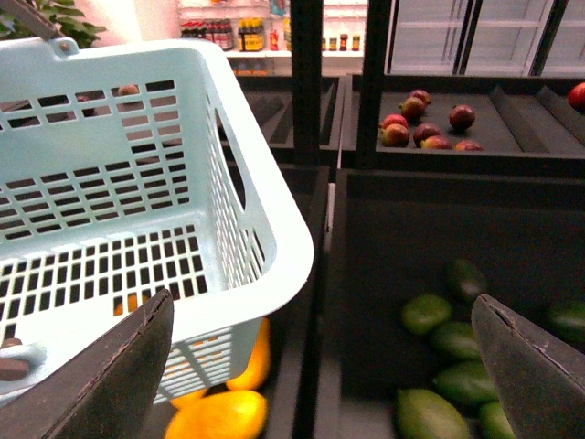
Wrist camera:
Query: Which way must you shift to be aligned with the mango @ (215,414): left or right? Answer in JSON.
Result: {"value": "left"}
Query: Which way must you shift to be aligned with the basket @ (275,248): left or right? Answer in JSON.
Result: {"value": "left"}
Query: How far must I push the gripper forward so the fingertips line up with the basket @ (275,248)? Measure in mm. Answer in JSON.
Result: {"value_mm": 72}
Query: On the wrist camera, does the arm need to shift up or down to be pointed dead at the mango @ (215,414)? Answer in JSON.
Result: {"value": "down"}
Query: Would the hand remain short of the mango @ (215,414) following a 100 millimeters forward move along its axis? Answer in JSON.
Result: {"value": true}
